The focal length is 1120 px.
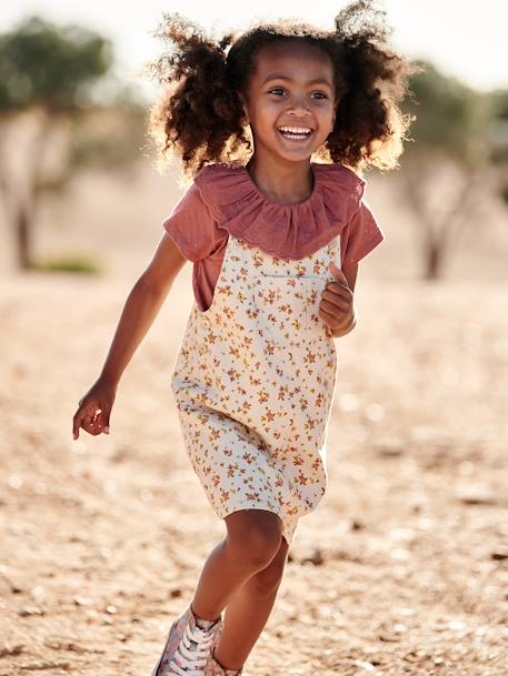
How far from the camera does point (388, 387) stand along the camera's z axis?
853 cm

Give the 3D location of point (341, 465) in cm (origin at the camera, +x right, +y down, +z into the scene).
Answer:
(52, 76, 666)

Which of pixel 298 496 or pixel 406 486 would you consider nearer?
pixel 298 496

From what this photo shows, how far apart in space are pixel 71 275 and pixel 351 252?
59.7 ft

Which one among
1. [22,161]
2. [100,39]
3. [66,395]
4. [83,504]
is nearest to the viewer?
[83,504]

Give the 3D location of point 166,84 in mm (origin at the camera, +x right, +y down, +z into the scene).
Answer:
(-270, -779, 3451)

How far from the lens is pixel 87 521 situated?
5.23 metres

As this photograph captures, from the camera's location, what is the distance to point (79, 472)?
6055 mm

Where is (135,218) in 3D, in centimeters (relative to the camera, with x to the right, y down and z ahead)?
(-494, -499, 4662)

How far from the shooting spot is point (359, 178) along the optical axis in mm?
3365

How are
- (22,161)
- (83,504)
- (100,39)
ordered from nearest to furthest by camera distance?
1. (83,504)
2. (100,39)
3. (22,161)

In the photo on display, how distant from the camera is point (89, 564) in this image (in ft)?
15.0

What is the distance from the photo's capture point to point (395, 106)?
3576mm

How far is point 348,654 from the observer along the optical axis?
12.1 ft

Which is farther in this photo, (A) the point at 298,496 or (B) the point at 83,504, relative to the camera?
(B) the point at 83,504

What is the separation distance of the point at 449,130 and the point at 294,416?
25.8 meters

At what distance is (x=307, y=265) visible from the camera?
10.1 ft

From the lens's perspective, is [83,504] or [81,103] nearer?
[83,504]

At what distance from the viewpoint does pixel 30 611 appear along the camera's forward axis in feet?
12.8

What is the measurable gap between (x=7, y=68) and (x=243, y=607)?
24.2 meters

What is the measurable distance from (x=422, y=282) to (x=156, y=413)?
15.3 m

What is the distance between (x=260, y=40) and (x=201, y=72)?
22 cm

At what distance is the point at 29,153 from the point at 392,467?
4117 cm
